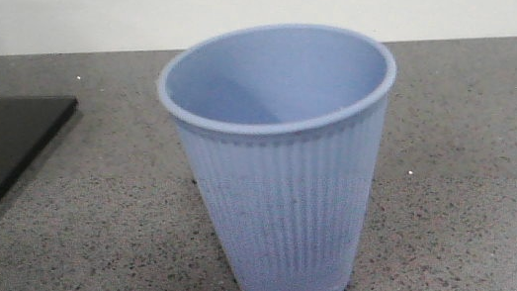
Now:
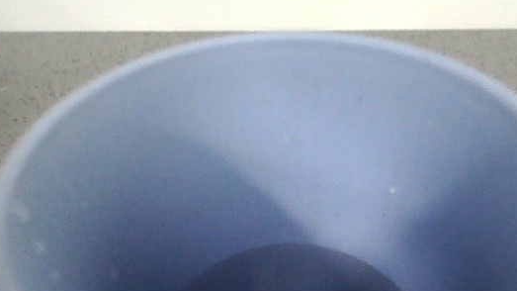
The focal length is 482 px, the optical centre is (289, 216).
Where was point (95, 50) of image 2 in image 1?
[165, 63]
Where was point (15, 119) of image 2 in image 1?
[112, 108]
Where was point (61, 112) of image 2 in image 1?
[172, 55]
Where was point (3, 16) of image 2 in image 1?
[98, 40]
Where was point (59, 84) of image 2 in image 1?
[141, 86]
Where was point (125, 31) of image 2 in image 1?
[186, 48]
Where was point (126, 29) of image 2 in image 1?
[187, 47]
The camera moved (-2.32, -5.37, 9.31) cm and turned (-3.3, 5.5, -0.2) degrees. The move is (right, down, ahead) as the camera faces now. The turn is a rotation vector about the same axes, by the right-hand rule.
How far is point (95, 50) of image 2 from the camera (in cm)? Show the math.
Same point in image 1: (165, 63)
Lens distortion: small
With the camera's turn undone = (165, 63) rotated by (3.3, -5.5, 0.2) degrees = (112, 26)
Shift in y = 26 - 50 = -24 px
Pixels from centre = 26 - 216 = -190 px
Depth = (focal length * move down - pixels from centre * move ahead) / shift = (482 * (-5.37) - (-190) * 9.31) / (-24) = (-2588.34 - (-1768.9)) / (-24) = -819.44 / (-24) = 34.1 cm
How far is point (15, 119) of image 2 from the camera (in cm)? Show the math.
Same point in image 1: (112, 108)
Lens distortion: small
With the camera's turn undone = (112, 108) rotated by (3.3, -5.5, 0.2) degrees = (55, 72)
Shift in y = 72 - 119 = -47 px
Pixels from centre = 72 - 216 = -144 px
Depth = (focal length * move down - pixels from centre * move ahead) / shift = (482 * (-5.37) - (-144) * 9.31) / (-47) = (-2588.34 - (-1340.64)) / (-47) = -1247.7 / (-47) = 26.5 cm
